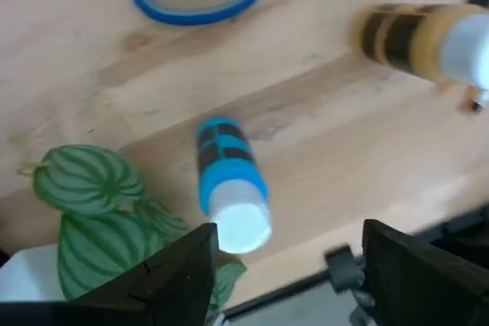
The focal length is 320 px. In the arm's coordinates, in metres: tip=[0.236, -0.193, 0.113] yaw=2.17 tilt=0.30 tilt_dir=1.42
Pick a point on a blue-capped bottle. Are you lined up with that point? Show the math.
Blue-capped bottle: at (228, 183)
Where the gripper would land: (249, 145)
Gap right in the picture ≈ -0.015 m
Gap up in the picture ≈ -0.004 m
Picture right, in the arm's axes = (cos(yaw), sin(yaw)) = (cos(2.17), sin(2.17)) = (-0.564, 0.826)
Picture up, in the arm's axes = (-sin(yaw), cos(yaw)) = (-0.826, -0.564)
Move = gap right * picture right + gap up * picture up = -0.015 * (-0.564, 0.826) + (-0.004) * (-0.826, -0.564) = (0.012, -0.010) m
Target = tip + move = (0.236, -0.193) + (0.012, -0.010) = (0.248, -0.203) m
Distance to move = sqrt(0.012^2 + (-0.010)^2) = 0.016 m
Lined up (within 0.02 m)? 0.016 < 0.02, so yes
